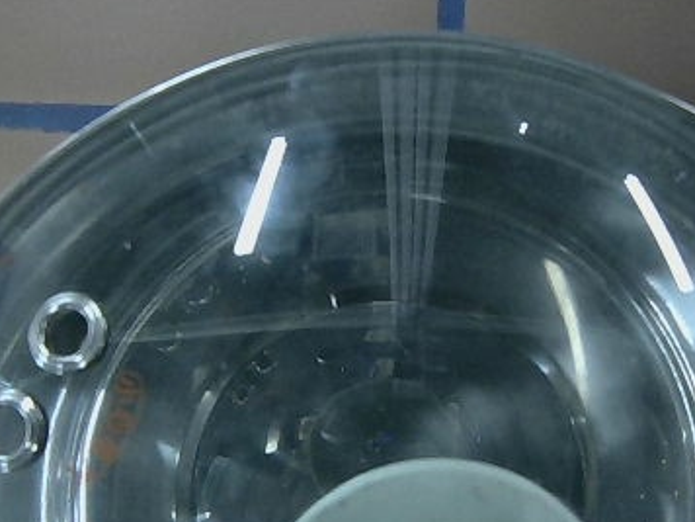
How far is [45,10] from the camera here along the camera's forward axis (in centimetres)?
32.5

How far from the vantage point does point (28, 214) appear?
0.200 m

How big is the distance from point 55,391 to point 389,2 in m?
0.184

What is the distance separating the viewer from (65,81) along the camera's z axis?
12.77 inches

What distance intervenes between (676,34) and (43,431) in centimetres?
25.2

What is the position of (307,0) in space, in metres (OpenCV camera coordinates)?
(-0.014, -0.092, 0.325)

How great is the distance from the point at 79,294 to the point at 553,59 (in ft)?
0.398

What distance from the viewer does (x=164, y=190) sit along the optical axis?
0.213m

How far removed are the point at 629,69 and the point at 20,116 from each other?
0.217 metres

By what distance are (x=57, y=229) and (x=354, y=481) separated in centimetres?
9.1

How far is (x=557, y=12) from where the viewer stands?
1.070ft

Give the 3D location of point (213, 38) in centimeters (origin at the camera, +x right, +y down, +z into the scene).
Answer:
(-4.7, -7.8, 32.5)

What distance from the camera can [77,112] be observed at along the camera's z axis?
0.324m

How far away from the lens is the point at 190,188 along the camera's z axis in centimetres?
21.6

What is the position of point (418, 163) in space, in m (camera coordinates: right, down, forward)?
(0.018, -0.024, 0.227)

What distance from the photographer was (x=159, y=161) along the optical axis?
0.208 m

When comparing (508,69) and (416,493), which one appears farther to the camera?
(508,69)

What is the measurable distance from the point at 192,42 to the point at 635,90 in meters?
0.175

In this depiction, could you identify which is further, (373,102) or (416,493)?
(373,102)

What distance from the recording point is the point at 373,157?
0.742 ft
